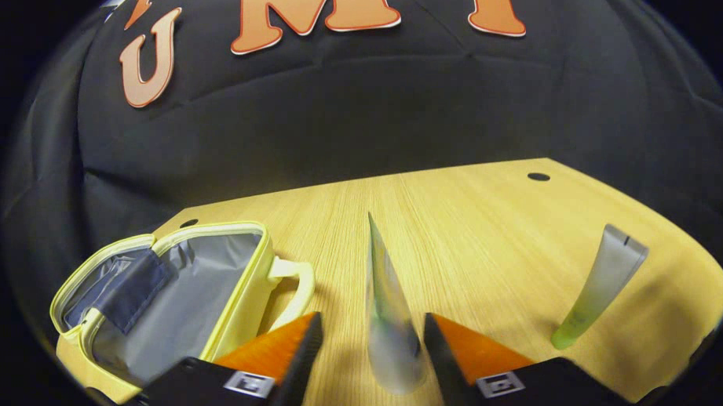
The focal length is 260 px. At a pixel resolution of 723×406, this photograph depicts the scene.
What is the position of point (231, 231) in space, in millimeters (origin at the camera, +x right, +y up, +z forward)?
(-183, -44, 316)

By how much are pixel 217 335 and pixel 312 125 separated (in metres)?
0.51

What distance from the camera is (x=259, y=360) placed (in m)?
0.08

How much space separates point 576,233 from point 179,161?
35.59 inches

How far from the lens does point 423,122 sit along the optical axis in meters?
0.53

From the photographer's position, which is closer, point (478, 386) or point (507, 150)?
point (478, 386)

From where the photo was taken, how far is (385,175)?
61.4cm

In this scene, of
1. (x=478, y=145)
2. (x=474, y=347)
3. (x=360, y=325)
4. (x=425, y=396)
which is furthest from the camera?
(x=478, y=145)

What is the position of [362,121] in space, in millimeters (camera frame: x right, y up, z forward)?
(0, 209, 535)

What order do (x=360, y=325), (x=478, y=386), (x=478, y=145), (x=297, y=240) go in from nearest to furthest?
(x=478, y=386) → (x=360, y=325) → (x=297, y=240) → (x=478, y=145)

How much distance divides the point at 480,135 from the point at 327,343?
0.58 meters

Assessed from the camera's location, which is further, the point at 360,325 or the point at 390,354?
the point at 360,325

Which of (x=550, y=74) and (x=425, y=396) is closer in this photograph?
(x=425, y=396)

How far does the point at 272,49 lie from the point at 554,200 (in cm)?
65.6

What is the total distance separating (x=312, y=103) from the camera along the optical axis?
508 mm

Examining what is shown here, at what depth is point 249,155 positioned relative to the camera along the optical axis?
1.903 feet

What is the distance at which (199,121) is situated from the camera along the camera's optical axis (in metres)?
0.52

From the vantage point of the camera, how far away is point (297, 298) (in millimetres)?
171

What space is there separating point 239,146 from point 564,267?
0.69 metres

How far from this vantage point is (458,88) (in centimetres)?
48.2

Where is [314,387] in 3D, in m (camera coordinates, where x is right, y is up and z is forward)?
(-0.040, -0.165, 0.145)

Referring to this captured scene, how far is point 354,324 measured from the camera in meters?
0.21

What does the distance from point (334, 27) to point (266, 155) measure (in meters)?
0.38
